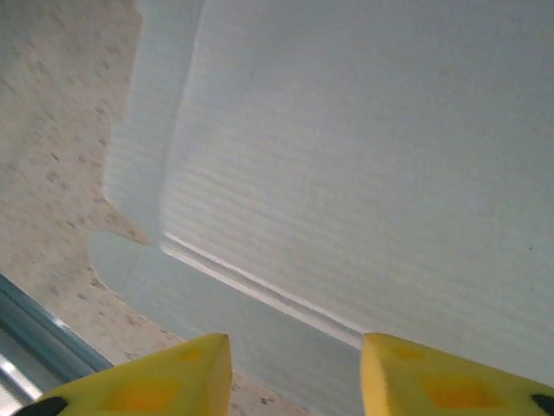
Distance of the surface at (400, 83) from the lens? Reply in plain English.
12.4 cm.
For this photo, is the surface at (173, 307) or the surface at (358, 374) closer to the camera? Reply in plain English.
The surface at (358, 374) is closer to the camera.
how far away is the surface at (436, 39) from the camera in this shot
Reply in plain English.
Roughly 11.8 cm from the viewpoint.
checking depth order, the surface at (374, 114) or the surface at (248, 289) nearer the camera? Reply in plain English.
The surface at (374, 114) is closer to the camera.
Estimate the distance that separates the surface at (173, 307) and the surface at (248, 289). Reply in plain English.
~3.9 cm
What's the depth of the surface at (191, 34) in this frame? Reply in plain English.
Estimated at 15.8 cm.
Next, the distance between the surface at (374, 114) and the surface at (191, 34). Reply in plain English.
Around 8.0 cm, point to point.
how far is the surface at (436, 39) from the surface at (358, 374) in real life
Reply in plain English.
Roughly 10.9 cm in a straight line.
